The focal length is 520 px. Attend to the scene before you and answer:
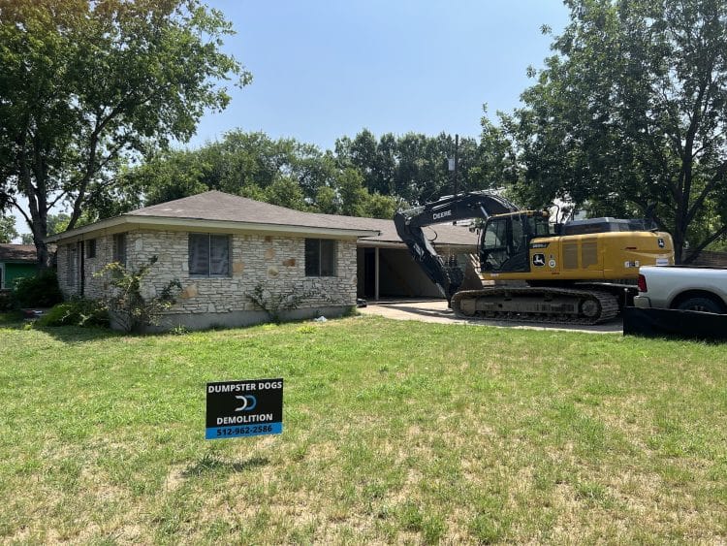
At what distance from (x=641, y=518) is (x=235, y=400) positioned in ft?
9.52

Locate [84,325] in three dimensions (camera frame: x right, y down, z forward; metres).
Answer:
(-7.00, 1.32, 13.14)

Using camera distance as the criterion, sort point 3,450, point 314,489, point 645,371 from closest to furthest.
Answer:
1. point 314,489
2. point 3,450
3. point 645,371

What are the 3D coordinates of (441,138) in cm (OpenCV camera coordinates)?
(797, -1375, 5338)

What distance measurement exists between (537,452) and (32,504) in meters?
3.68

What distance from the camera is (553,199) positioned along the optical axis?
69.7 feet

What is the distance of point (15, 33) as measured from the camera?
64.7ft

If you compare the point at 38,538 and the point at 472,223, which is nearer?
the point at 38,538

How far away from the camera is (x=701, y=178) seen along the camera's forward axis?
21203mm

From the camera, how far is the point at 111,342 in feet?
35.4

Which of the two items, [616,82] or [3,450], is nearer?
[3,450]

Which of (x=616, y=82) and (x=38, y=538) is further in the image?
(x=616, y=82)

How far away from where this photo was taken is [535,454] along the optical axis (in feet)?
13.8

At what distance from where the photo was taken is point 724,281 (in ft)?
31.6

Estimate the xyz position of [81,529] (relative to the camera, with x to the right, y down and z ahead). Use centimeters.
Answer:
(-170, 154, 315)

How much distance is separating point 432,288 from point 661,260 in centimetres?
1213

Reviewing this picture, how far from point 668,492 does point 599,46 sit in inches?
774

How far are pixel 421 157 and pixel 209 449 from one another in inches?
2015

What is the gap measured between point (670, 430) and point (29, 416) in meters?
6.20

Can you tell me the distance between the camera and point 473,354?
28.2 feet

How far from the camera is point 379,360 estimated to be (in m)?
8.20

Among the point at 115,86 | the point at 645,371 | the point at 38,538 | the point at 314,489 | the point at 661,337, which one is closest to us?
the point at 38,538

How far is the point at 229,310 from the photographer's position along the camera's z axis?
44.8 feet
